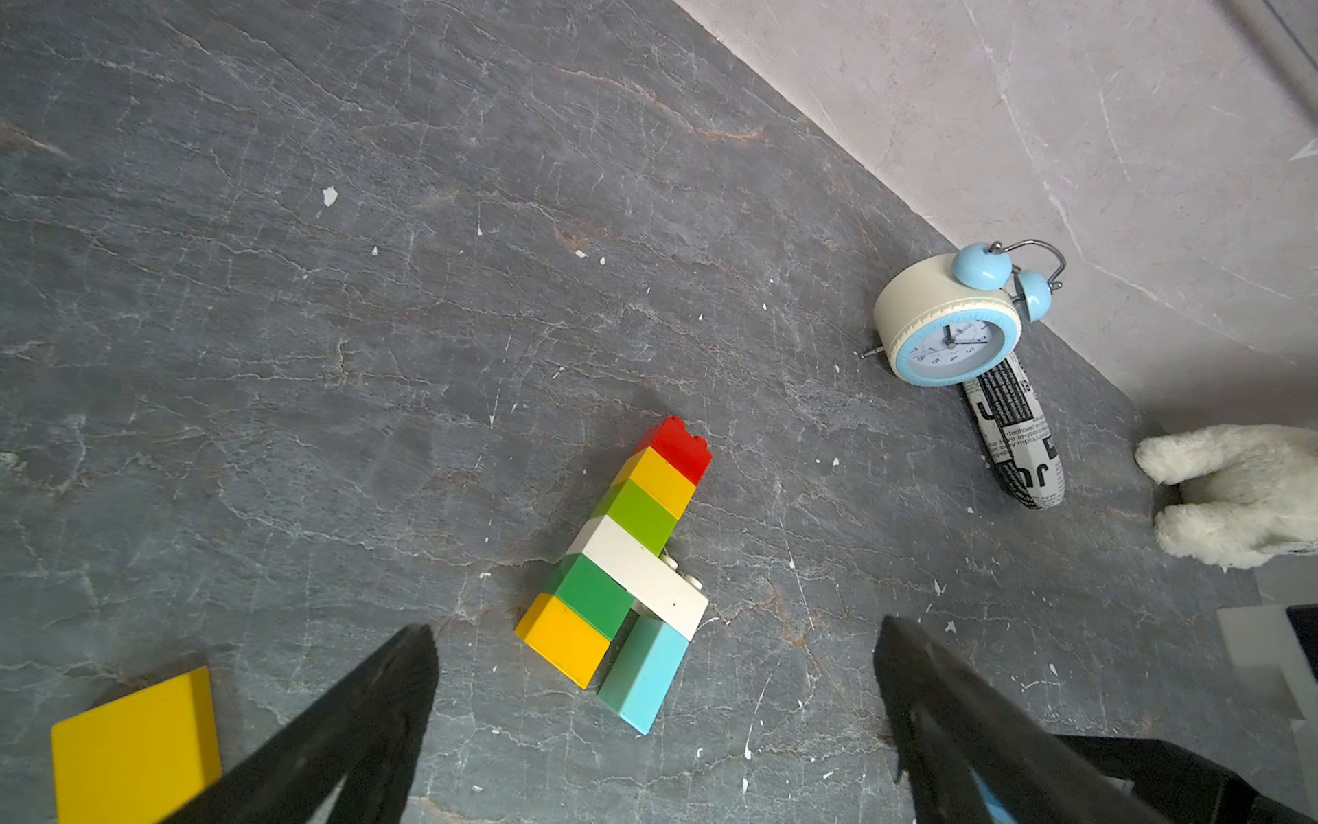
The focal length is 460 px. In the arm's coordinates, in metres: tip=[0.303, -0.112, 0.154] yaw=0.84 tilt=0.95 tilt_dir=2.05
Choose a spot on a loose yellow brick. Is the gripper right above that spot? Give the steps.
Loose yellow brick: at (136, 749)
Spot straight below the gripper: (539, 627)
Error right in the image ~ -0.119 m
Error up in the image ~ -0.030 m
Image right, in the arm's axes = (cos(yaw), sin(yaw)) = (cos(0.84), sin(0.84)) = (0.667, 0.745)
Image up, in the arm's axes = (-sin(yaw), cos(yaw)) = (-0.745, 0.667)
Move = error right * image right + error up * image up = -0.119 * (0.667, 0.745) + (-0.030) * (-0.745, 0.667) = (-0.057, -0.109) m
Goal = tip + move = (0.303, -0.112) + (-0.057, -0.109) = (0.246, -0.221) m
Length of the move = sqrt((-0.057)**2 + (-0.109)**2) = 0.123 m
Lined up (within 0.02 m)? 0.123 >= 0.02, so no
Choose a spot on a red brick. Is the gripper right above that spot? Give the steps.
Red brick: at (681, 448)
Spot straight below the gripper: (539, 627)
Error right in the image ~ 0.065 m
Error up in the image ~ 0.077 m
Image right, in the arm's axes = (cos(yaw), sin(yaw)) = (cos(0.84), sin(0.84)) = (0.667, 0.745)
Image up, in the arm's axes = (-sin(yaw), cos(yaw)) = (-0.745, 0.667)
Move = error right * image right + error up * image up = 0.065 * (0.667, 0.745) + 0.077 * (-0.745, 0.667) = (-0.014, 0.100) m
Goal = tip + move = (0.303, -0.112) + (-0.014, 0.100) = (0.289, -0.012) m
Length of the move = sqrt((-0.014)**2 + 0.100**2) = 0.101 m
Lined up (within 0.02 m)? 0.101 >= 0.02, so no
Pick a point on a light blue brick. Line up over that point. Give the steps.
Light blue brick: at (644, 673)
Spot straight below the gripper: (539, 627)
Error right in the image ~ 0.046 m
Error up in the image ~ -0.018 m
Image right, in the arm's axes = (cos(yaw), sin(yaw)) = (cos(0.84), sin(0.84)) = (0.667, 0.745)
Image up, in the arm's axes = (-sin(yaw), cos(yaw)) = (-0.745, 0.667)
Move = error right * image right + error up * image up = 0.046 * (0.667, 0.745) + (-0.018) * (-0.745, 0.667) = (0.044, 0.022) m
Goal = tip + move = (0.303, -0.112) + (0.044, 0.022) = (0.347, -0.090) m
Length of the move = sqrt(0.044**2 + 0.022**2) = 0.049 m
Lined up before the move (within 0.02 m)? 0.049 >= 0.02, so no
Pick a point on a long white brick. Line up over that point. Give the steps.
Long white brick: at (642, 574)
Spot straight below the gripper: (539, 627)
Error right in the image ~ 0.044 m
Error up in the image ~ 0.020 m
Image right, in the arm's axes = (cos(yaw), sin(yaw)) = (cos(0.84), sin(0.84)) = (0.667, 0.745)
Image up, in the arm's axes = (-sin(yaw), cos(yaw)) = (-0.745, 0.667)
Move = error right * image right + error up * image up = 0.044 * (0.667, 0.745) + 0.020 * (-0.745, 0.667) = (0.014, 0.046) m
Goal = tip + move = (0.303, -0.112) + (0.014, 0.046) = (0.317, -0.066) m
Length of the move = sqrt(0.014**2 + 0.046**2) = 0.048 m
Lined up before the move (within 0.02 m)? 0.048 >= 0.02, so no
